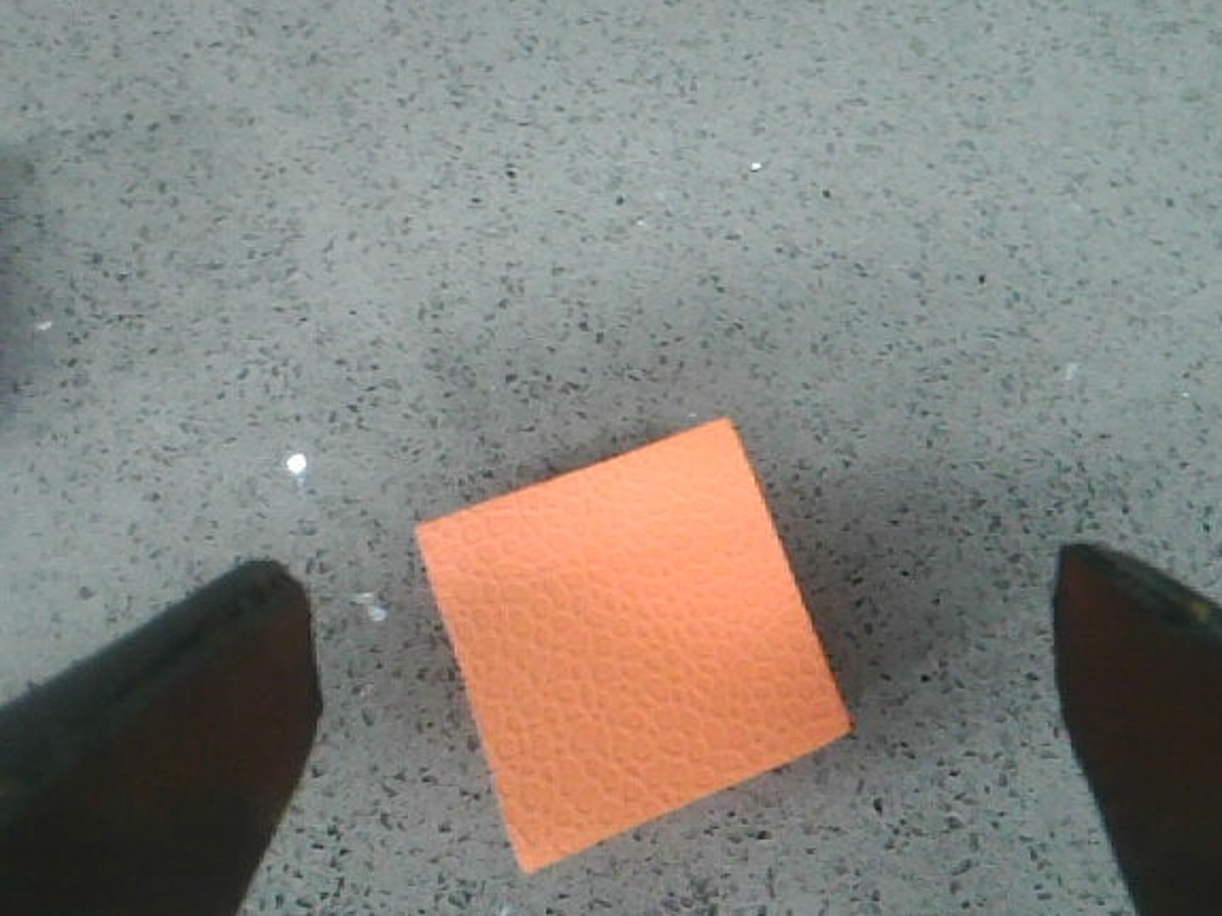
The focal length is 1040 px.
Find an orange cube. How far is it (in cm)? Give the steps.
Pixel: (640, 651)
Opposite edges: (562, 477), (688, 800)
Apparent size = √((688 - 562)² + (800 - 477)²) = 347 px
Actual size ≈ 5.7 cm
Distance = focal length × actual size / apparent size = 1040 × 5.7 / 347 = 17.1 cm
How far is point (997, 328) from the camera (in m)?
0.265
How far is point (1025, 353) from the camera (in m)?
0.263
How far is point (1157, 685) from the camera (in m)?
0.084
